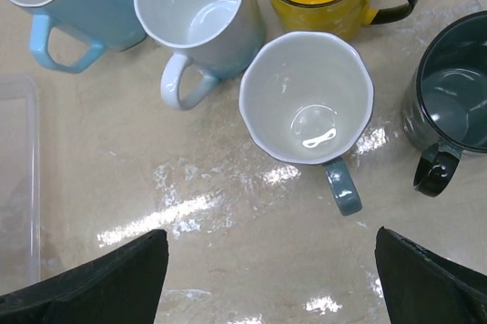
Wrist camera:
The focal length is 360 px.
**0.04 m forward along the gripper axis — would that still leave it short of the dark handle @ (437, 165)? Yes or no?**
yes

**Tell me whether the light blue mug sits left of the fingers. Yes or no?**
yes

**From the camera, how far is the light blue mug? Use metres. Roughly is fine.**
approximately 0.27 m

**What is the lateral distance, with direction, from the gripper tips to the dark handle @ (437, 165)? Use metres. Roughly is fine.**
0.11 m right

